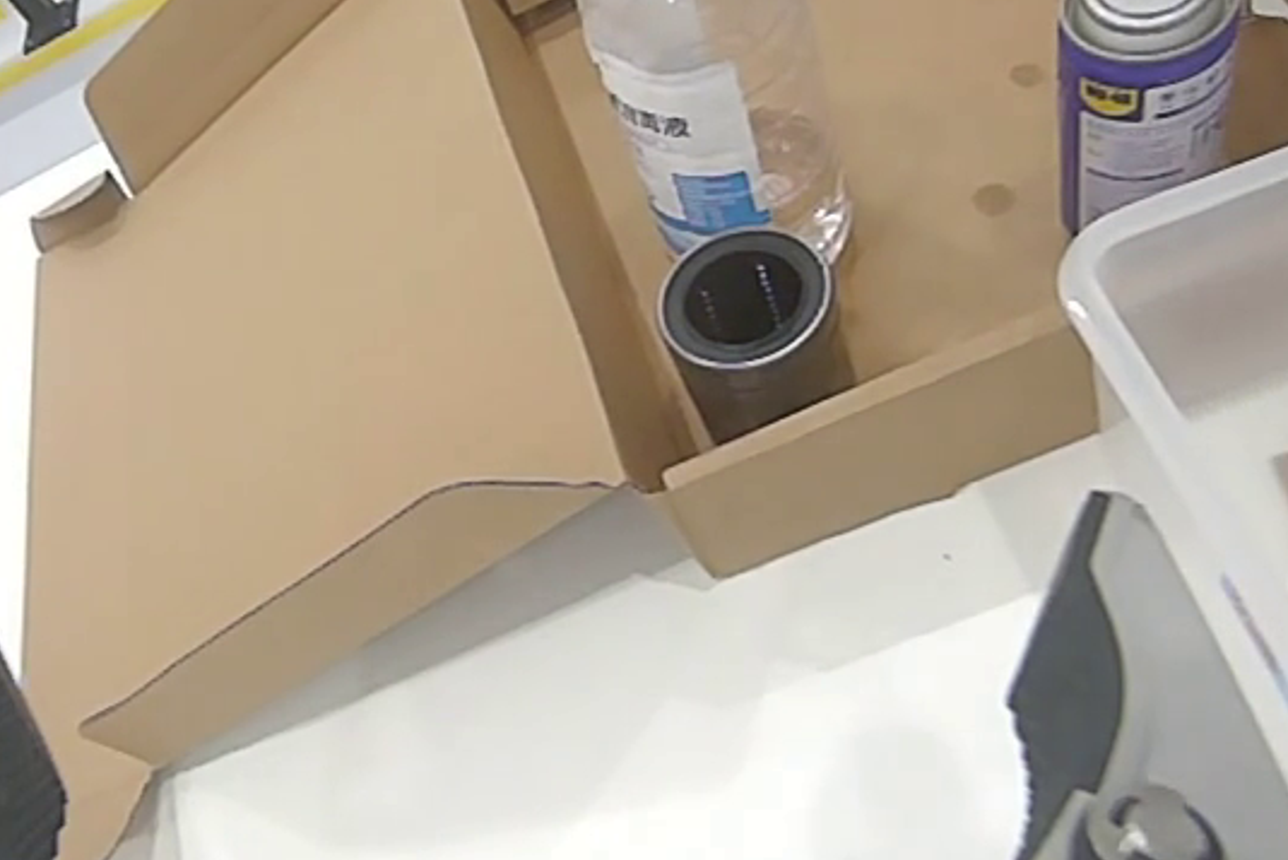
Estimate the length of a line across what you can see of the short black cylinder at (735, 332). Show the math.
True size: about 4.8 cm
Edges: (676, 359), (834, 289)
Size in the image = sqrt((834 - 676)^2 + (359 - 289)^2) = 173 px
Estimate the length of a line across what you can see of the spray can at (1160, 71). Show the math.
True size: about 4.3 cm
Edges: (1060, 67), (1233, 74)
Size in the image = sqrt((1233 - 1060)^2 + (74 - 67)^2) = 173 px
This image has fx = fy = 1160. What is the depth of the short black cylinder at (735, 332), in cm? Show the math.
Distance from the camera = focal length * true size / size in the image = 1160 * 4.8 / 173 = 32.2 cm
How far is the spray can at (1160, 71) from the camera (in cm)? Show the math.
Distance from the camera = focal length * true size / size in the image = 1160 * 4.3 / 173 = 28.8 cm
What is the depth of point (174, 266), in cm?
51.6
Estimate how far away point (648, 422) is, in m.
0.373
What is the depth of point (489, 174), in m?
0.408
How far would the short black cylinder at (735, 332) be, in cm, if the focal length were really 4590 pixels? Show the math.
Distance from the camera = focal length * true size / size in the image = 4590 * 4.8 / 173 = 127.4 cm
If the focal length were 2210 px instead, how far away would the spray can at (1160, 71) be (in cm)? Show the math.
Distance from the camera = focal length * true size / size in the image = 2210 * 4.3 / 173 = 54.9 cm
